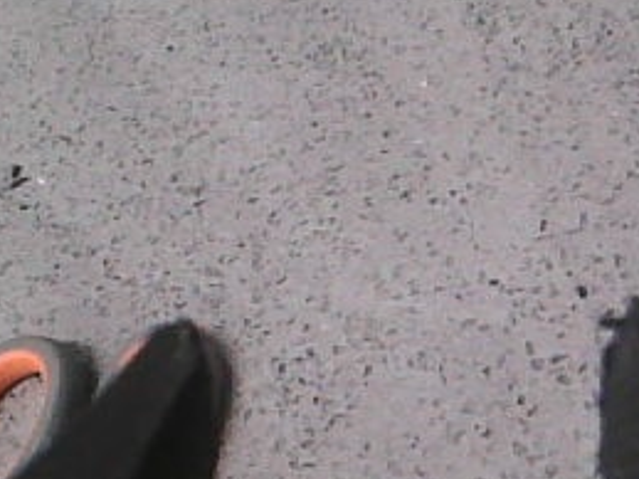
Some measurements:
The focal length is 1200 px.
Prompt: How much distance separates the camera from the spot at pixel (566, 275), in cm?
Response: 27.0

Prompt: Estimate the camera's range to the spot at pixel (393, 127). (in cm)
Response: 31.9

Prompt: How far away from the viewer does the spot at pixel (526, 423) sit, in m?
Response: 0.256

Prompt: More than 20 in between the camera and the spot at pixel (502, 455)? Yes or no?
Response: no

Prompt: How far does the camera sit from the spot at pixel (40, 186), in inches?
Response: 14.7

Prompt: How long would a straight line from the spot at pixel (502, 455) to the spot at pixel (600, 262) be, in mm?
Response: 47

